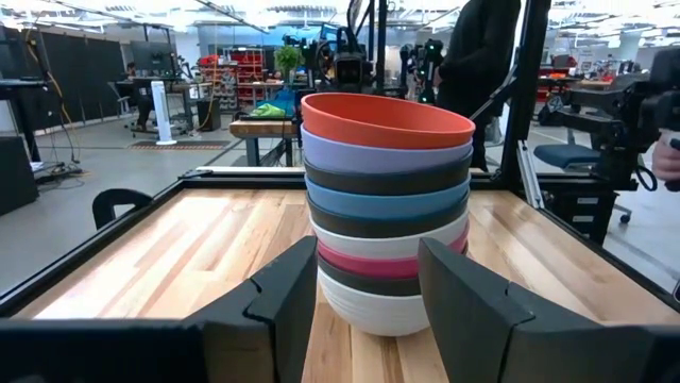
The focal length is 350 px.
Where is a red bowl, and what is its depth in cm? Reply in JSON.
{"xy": [364, 126], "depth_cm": 23.0}
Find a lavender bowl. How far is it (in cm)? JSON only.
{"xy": [334, 155], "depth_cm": 24.8}
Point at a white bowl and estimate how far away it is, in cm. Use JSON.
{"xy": [386, 315], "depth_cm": 27.7}
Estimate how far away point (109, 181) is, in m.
3.659
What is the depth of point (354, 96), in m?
0.354
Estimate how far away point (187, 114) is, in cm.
551.1
